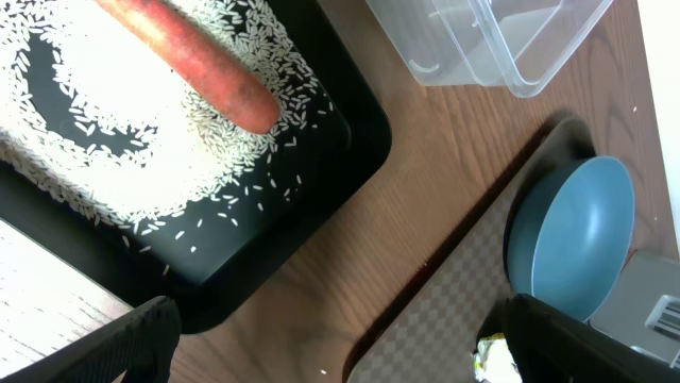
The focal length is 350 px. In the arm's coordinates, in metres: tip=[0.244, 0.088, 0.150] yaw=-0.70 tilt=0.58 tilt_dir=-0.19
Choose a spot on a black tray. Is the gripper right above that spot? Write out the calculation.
Black tray: at (208, 290)
Spot straight below the gripper: (224, 203)
Gap right in the image ~ -0.015 m
Gap up in the image ~ -0.056 m
Image right, in the arm's axes = (cos(yaw), sin(yaw)) = (cos(-0.70), sin(-0.70)) = (0.765, -0.644)
Image up, in the arm's axes = (-sin(yaw), cos(yaw)) = (0.644, 0.765)
Move = gap right * image right + gap up * image up = -0.015 * (0.765, -0.644) + (-0.056) * (0.644, 0.765) = (-0.048, -0.033) m
Goal = tip + move = (0.244, 0.088) + (-0.048, -0.033) = (0.196, 0.055) m
Distance to move = sqrt((-0.048)**2 + (-0.033)**2) = 0.058 m
Lined up (within 0.02 m)? 0.058 >= 0.02, so no
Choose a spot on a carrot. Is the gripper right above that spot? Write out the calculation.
Carrot: at (227, 85)
Spot straight below the gripper: (224, 203)
Gap right in the image ~ -0.001 m
Gap up in the image ~ 0.072 m
Image right, in the arm's axes = (cos(yaw), sin(yaw)) = (cos(-0.70), sin(-0.70)) = (0.765, -0.644)
Image up, in the arm's axes = (-sin(yaw), cos(yaw)) = (0.644, 0.765)
Move = gap right * image right + gap up * image up = -0.001 * (0.765, -0.644) + 0.072 * (0.644, 0.765) = (0.046, 0.056) m
Goal = tip + move = (0.244, 0.088) + (0.046, 0.056) = (0.290, 0.144) m
Distance to move = sqrt(0.046**2 + 0.056**2) = 0.072 m
Lined up (within 0.02 m)? 0.072 >= 0.02, so no
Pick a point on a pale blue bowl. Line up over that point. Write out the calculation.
Pale blue bowl: at (575, 219)
Spot straight below the gripper: (224, 203)
Gap right in the image ~ 0.416 m
Gap up in the image ~ -0.059 m
Image right, in the arm's axes = (cos(yaw), sin(yaw)) = (cos(-0.70), sin(-0.70)) = (0.765, -0.644)
Image up, in the arm's axes = (-sin(yaw), cos(yaw)) = (0.644, 0.765)
Move = gap right * image right + gap up * image up = 0.416 * (0.765, -0.644) + (-0.059) * (0.644, 0.765) = (0.280, -0.313) m
Goal = tip + move = (0.244, 0.088) + (0.280, -0.313) = (0.524, -0.225) m
Distance to move = sqrt(0.280**2 + (-0.313)**2) = 0.420 m
Lined up before moving (within 0.02 m)? 0.420 >= 0.02, so no
